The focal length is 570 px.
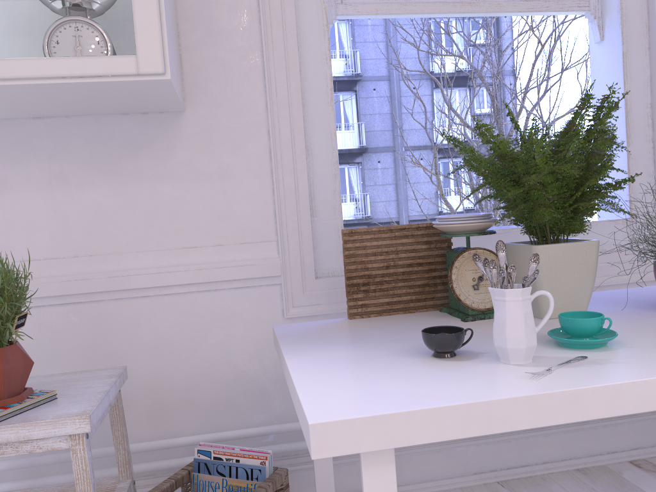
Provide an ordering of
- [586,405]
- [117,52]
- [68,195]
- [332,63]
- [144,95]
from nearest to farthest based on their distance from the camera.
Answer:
[586,405], [117,52], [144,95], [68,195], [332,63]

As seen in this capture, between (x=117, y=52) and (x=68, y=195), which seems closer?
(x=117, y=52)

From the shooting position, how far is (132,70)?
129 centimetres

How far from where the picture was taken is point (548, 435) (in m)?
1.92

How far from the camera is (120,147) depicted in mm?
1669

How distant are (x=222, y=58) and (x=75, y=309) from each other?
0.86 metres

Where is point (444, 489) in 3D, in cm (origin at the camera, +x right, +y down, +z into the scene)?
(37, 77, 180)

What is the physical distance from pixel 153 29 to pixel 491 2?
4.04ft

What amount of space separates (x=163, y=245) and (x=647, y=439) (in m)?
1.76

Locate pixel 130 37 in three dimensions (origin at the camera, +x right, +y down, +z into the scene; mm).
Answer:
(-447, -472, 1286)

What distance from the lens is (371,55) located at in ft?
16.9

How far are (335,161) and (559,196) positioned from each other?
29.7 inches

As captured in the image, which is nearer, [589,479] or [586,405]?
[586,405]

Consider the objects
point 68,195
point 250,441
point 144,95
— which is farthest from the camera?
point 250,441

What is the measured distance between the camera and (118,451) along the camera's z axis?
1.48m

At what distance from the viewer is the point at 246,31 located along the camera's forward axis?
171cm

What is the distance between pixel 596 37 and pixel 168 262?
5.59ft

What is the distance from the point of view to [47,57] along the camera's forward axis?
1260 millimetres

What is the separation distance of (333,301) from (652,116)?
130cm

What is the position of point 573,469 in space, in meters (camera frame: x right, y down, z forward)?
(0.81, 0.73, 1.87)

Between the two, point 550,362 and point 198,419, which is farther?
point 198,419

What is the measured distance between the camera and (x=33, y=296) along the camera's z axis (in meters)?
1.63

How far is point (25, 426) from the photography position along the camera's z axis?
111 centimetres
